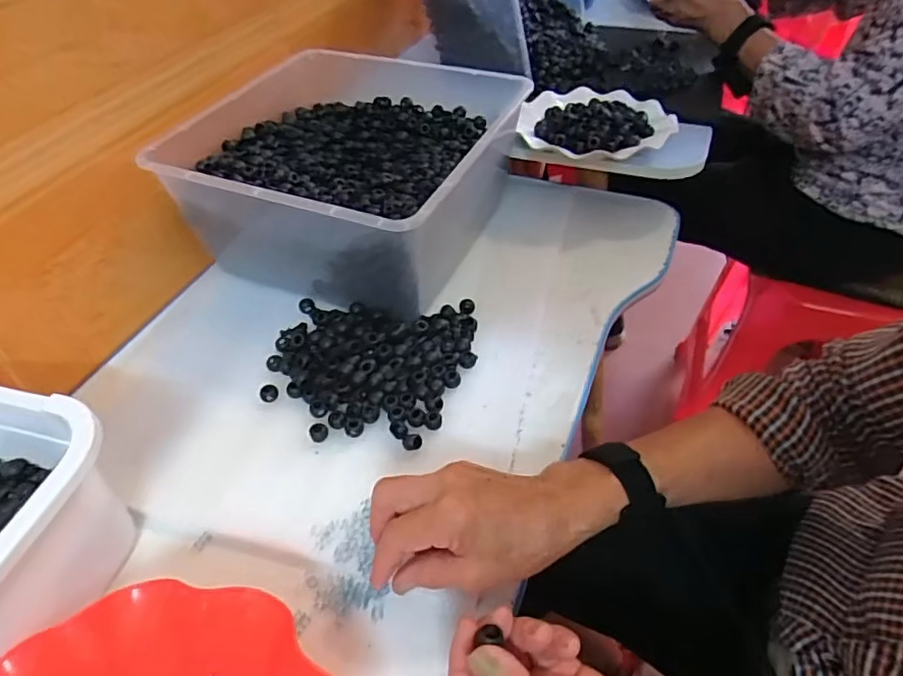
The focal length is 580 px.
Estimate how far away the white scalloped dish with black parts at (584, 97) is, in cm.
68.2
